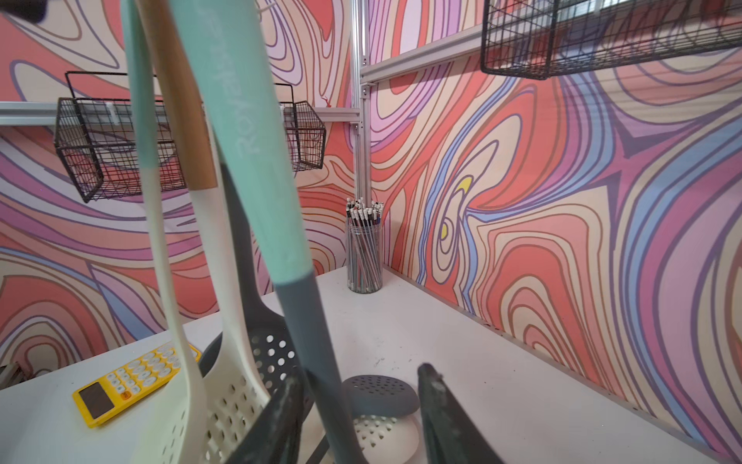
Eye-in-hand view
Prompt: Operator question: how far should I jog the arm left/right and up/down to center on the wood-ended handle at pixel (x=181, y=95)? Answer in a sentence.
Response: Correction is 0.100 meters left and 0.086 meters up.

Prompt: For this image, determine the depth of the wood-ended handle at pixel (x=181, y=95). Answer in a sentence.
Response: I'd say 0.144 meters.

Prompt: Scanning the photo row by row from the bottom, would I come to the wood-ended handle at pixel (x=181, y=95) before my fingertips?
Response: No.

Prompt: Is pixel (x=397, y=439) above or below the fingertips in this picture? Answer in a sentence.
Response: Pixel (x=397, y=439) appears below the fingertips in the picture.

